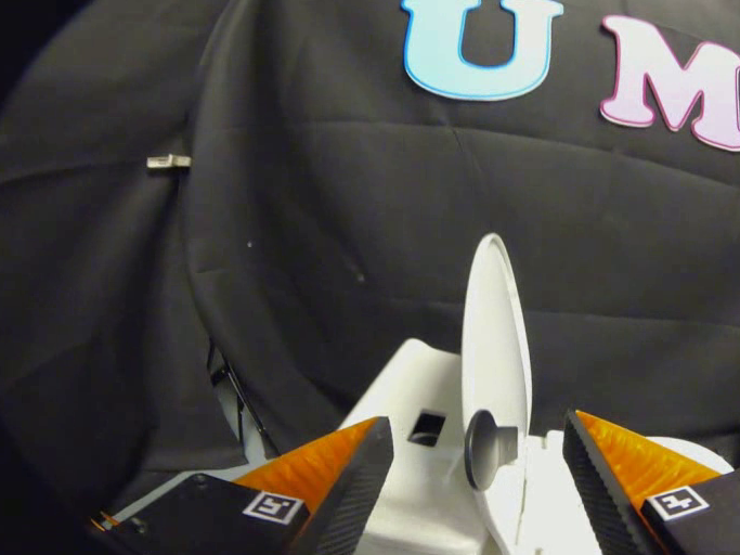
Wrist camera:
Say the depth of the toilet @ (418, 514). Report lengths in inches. Roughly 9.7 in from the viewpoint.
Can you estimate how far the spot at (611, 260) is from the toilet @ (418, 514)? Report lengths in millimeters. It's about 629 mm.
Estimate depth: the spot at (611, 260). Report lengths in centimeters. That's 58.6 cm.
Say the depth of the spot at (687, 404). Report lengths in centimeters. Around 60.5 cm.
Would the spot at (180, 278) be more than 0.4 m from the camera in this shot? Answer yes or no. Yes.
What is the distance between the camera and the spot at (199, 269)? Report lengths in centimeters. I'd estimate 88.3 cm.
